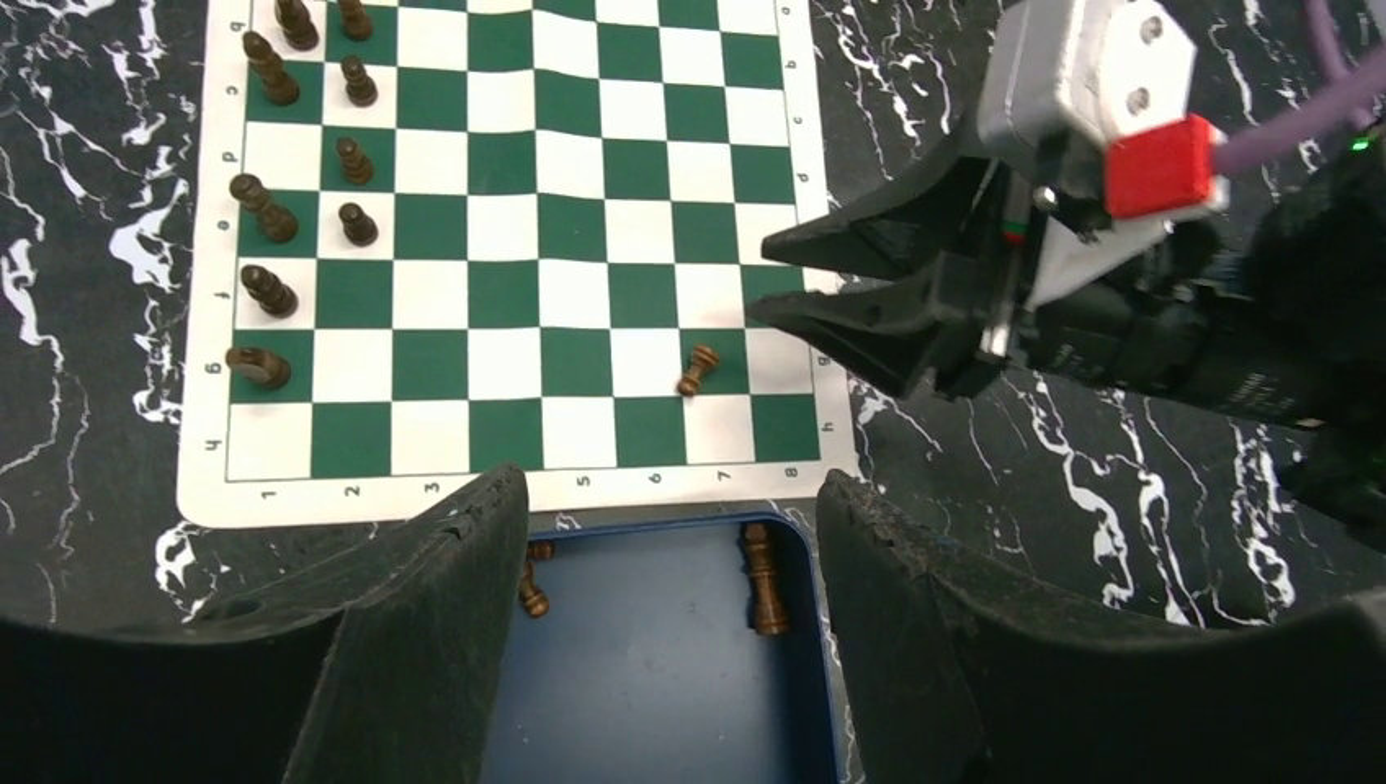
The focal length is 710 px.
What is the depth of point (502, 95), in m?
0.388
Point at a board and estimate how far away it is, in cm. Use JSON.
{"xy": [589, 134], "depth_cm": 39.3}
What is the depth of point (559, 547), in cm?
35.1
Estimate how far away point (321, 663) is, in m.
0.064
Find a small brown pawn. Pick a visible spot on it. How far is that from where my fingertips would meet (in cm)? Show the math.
Where the fingertips would meet: pixel (668, 483), depth ≈ 14.9 cm
Small brown pawn: pixel (705, 360), depth ≈ 37.1 cm
Forward = object depth − fingertip depth = 37.1 − 14.9 = 22.2 cm
Right of the fingertips ≈ 1.5 cm
Down from the fingertips ≈ -3.8 cm
Total distance = √(forward² + right² + down²) = √(22.2² + 1.5² + (-3.8)²) = 22.6 cm
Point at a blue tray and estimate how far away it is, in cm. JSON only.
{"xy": [651, 694], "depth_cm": 34.7}
